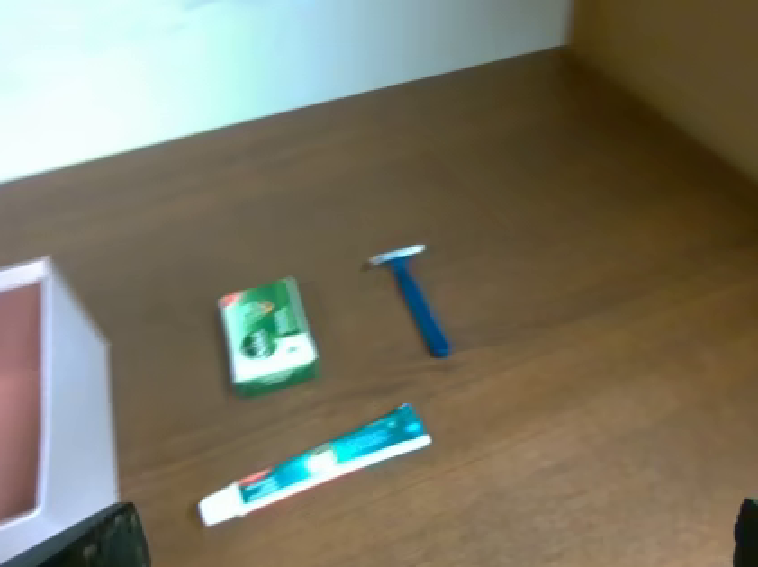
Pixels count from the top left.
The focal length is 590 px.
<question>Numbering the items starting from the image's left edge, which gets number 1, the toothpaste tube or the green packet at (272, 348)?</question>
<answer>the green packet</answer>
<question>If the toothpaste tube and the green packet at (272, 348) exchange spots in this image, where does the green packet at (272, 348) sit relative to the toothpaste tube, right or left?</question>
<answer>right</answer>
